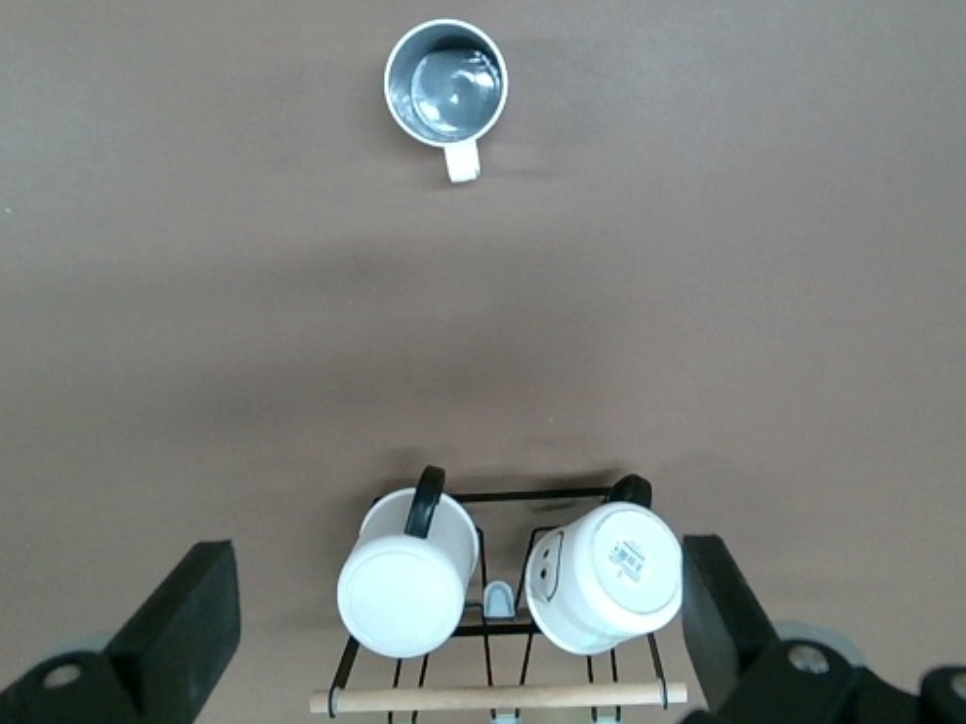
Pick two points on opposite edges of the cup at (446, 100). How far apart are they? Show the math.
Real size ≈ 8.9 cm
Endpoints: (411, 134), (498, 52)
Apparent size = √((498 - 411)² + (134 - 52)²) = 120 px
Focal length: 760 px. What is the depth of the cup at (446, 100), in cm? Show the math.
Distance from the camera = focal length × real size / apparent size = 760 × 8.9 / 120 = 56.4 cm
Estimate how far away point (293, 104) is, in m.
0.60
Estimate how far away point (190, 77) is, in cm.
59.6
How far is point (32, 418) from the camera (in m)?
0.65
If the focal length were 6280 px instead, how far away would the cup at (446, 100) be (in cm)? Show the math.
Distance from the camera = focal length × real size / apparent size = 6280 × 8.9 / 120 = 465.8 cm
